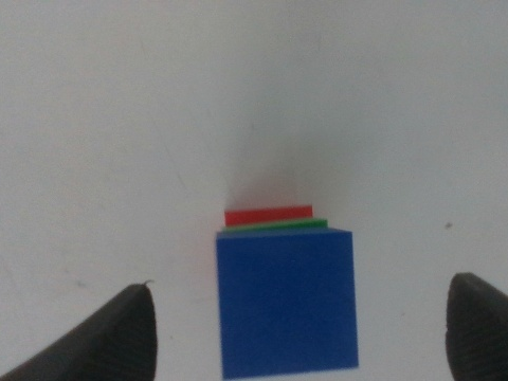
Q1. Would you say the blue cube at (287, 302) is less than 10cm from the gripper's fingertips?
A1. Yes.

